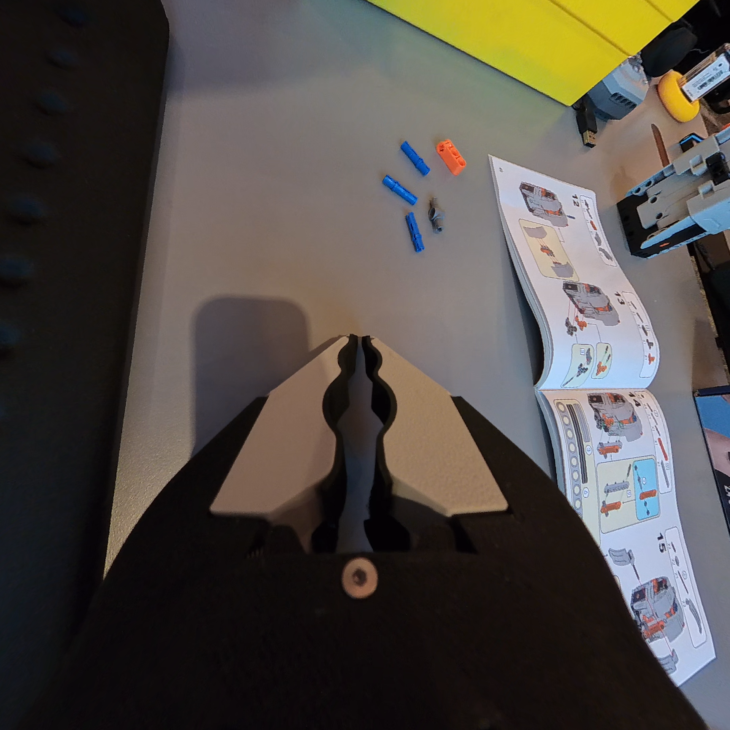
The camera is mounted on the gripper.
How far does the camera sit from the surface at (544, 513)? 64 mm.
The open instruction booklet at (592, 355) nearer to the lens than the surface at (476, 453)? No.
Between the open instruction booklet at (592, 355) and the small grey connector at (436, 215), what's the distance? 139 mm.
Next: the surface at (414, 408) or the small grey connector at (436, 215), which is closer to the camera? The surface at (414, 408).
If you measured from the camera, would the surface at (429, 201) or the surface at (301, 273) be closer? The surface at (301, 273).
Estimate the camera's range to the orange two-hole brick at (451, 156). 207 mm.
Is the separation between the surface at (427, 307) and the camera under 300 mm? Yes.
